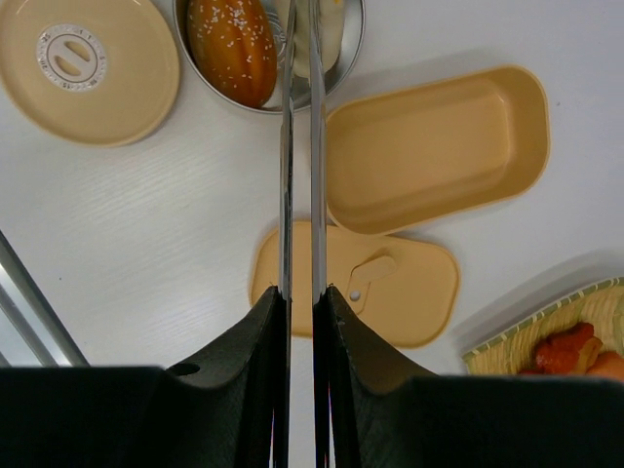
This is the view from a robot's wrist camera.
Question: Okay, the point at <519, 302> versus the pale-orange lunch box located at <434, 146>: which one's closer to the camera?
Answer: the pale-orange lunch box located at <434, 146>

Question: Okay, the point at <403, 338> versus the point at <240, 145>: which one's closer to the camera?
Answer: the point at <240, 145>

Question: How far does the camera sit from the point at <448, 305>?
Answer: about 356 mm

